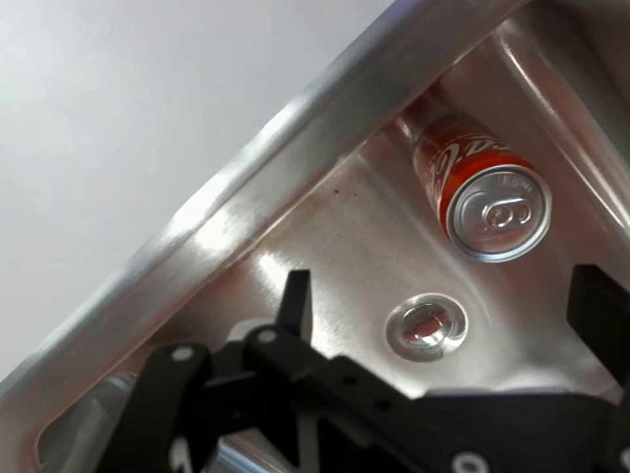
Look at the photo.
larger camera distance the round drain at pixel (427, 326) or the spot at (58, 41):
the round drain at pixel (427, 326)
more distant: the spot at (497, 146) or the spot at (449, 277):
the spot at (449, 277)
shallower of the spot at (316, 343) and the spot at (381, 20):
the spot at (381, 20)
